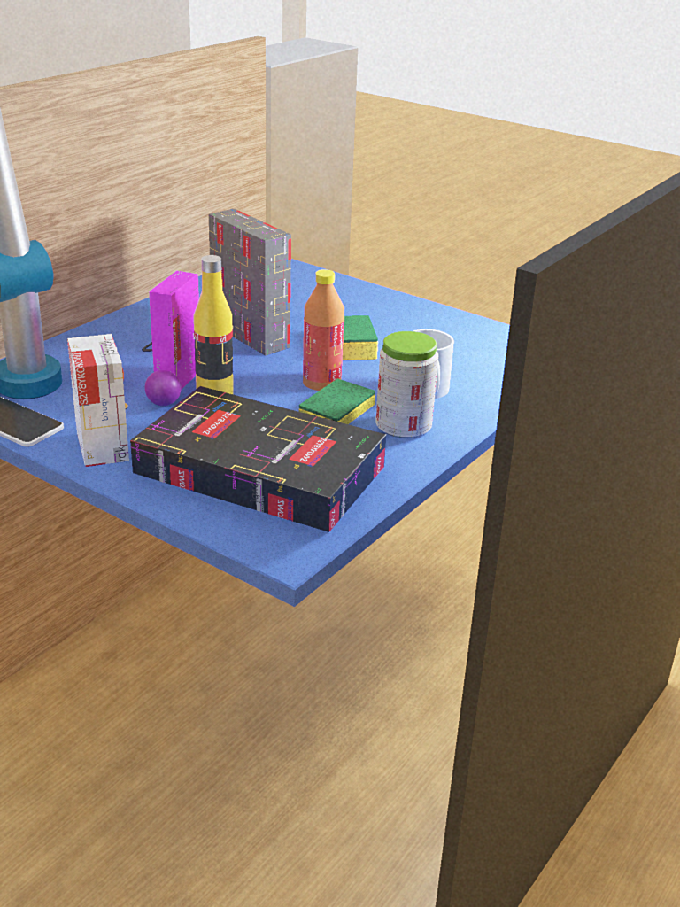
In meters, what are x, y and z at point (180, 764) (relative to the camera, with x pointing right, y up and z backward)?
(-0.288, -0.560, -1.930)

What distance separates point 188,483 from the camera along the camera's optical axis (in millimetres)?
1490

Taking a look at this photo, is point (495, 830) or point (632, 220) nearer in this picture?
point (632, 220)

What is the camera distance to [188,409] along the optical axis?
1.579m

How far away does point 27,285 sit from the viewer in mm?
1625

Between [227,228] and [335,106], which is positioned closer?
[227,228]

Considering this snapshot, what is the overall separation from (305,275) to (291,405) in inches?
21.78

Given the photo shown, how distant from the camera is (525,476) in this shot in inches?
42.30

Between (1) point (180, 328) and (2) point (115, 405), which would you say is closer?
(2) point (115, 405)

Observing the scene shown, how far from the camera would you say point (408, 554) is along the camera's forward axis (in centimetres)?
249.8

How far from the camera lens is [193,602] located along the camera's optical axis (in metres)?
2.321

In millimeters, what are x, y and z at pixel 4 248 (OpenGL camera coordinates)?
(-501, 306, -1601)

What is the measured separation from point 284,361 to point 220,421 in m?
0.328

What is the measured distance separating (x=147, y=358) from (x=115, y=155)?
36.7cm

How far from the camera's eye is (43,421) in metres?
1.631

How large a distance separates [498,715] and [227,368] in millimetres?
718

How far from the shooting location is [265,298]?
5.947 feet
